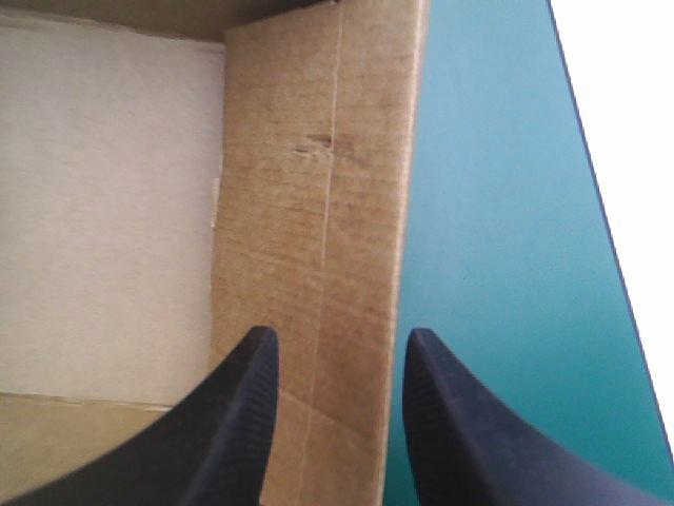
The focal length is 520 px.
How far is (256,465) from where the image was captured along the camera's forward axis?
0.097m

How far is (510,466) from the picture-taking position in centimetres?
6.9

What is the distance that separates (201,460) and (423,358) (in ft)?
0.160

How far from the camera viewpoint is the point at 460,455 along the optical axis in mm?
76

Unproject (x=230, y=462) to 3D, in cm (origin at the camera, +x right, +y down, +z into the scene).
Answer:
(-1.5, 3.3, 7.5)

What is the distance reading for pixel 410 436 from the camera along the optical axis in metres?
0.112

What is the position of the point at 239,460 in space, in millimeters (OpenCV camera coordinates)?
(-15, 36, 81)

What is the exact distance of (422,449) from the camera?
101 mm

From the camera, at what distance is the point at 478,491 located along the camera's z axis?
0.066 meters

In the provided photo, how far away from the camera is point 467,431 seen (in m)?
0.078

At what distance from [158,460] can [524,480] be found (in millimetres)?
47

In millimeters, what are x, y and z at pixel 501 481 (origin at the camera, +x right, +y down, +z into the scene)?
(20, 31, 65)

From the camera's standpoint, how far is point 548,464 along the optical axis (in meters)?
0.070

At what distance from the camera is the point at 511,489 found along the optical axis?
6.3 cm

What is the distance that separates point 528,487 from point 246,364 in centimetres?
5.3

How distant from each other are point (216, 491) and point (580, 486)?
4.5 centimetres
